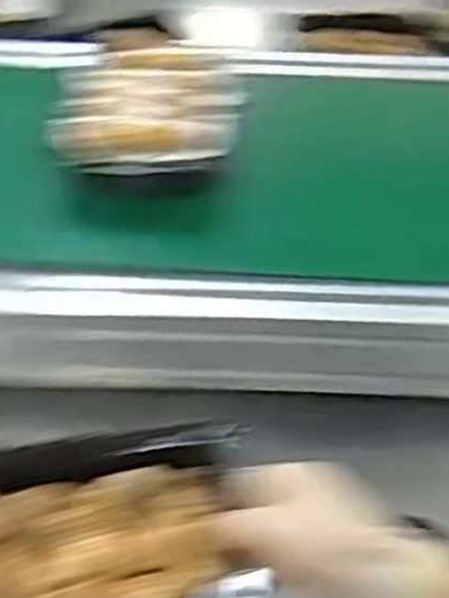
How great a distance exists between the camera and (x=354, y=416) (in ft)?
2.22

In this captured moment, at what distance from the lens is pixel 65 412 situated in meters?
0.67

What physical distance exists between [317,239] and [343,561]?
62.4 cm

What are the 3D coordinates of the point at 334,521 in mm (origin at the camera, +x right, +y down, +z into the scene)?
(54, 110, 394)

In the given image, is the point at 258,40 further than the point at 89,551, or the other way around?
the point at 258,40

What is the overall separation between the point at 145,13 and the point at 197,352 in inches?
20.38

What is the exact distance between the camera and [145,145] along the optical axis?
1.828 ft

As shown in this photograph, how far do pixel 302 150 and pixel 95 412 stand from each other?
42.2 centimetres

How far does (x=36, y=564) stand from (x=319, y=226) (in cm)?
61.8

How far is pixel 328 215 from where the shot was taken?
95.2 cm

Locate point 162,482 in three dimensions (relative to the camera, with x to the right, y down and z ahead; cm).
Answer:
(-3.8, 11.1, 47.6)

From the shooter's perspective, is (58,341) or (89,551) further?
(58,341)

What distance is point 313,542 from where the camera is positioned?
39.2 centimetres

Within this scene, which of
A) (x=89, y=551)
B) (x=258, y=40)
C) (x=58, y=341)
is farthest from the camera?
(x=258, y=40)

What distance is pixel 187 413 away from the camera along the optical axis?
686mm

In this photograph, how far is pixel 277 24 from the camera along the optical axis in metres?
0.99

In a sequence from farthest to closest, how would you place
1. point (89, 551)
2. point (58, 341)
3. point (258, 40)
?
point (258, 40) > point (58, 341) > point (89, 551)

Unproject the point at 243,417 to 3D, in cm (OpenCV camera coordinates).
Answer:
(1.6, 10.4, 69.3)

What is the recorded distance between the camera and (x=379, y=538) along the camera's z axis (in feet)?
1.23

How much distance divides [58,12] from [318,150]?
1.182 feet

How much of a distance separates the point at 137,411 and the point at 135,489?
0.21m

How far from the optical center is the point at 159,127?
55.4 cm
